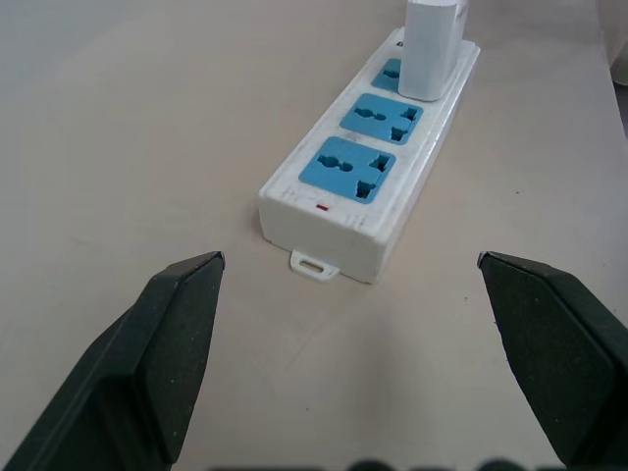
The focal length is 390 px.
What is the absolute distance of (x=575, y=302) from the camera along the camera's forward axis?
6.9cm

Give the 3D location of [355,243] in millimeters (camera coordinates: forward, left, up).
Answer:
(157, -17, -3)

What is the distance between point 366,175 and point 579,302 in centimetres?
11.1

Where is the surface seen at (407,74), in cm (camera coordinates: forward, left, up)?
(19.6, -4.8, 8.3)

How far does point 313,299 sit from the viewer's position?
0.551ft

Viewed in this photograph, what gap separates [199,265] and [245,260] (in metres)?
0.093

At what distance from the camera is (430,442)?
128 millimetres

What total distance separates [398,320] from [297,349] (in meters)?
0.044

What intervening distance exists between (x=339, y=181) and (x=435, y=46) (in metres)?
0.080

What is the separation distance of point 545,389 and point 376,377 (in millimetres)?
78

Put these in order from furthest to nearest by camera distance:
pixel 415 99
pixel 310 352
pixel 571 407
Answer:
pixel 415 99 > pixel 310 352 > pixel 571 407

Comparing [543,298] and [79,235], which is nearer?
[543,298]

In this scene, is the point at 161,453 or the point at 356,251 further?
the point at 356,251

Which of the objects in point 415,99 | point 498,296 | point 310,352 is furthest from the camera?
point 415,99

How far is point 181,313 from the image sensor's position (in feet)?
0.237

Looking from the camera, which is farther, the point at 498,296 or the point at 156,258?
the point at 156,258

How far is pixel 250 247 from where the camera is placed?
185 millimetres

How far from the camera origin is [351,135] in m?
0.187

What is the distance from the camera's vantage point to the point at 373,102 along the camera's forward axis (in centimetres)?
20.2

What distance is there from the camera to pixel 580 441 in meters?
0.065

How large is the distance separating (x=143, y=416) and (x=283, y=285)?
4.41 inches

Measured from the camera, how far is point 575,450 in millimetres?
66

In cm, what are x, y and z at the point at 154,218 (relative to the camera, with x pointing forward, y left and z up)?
(19.6, 8.1, 0.9)
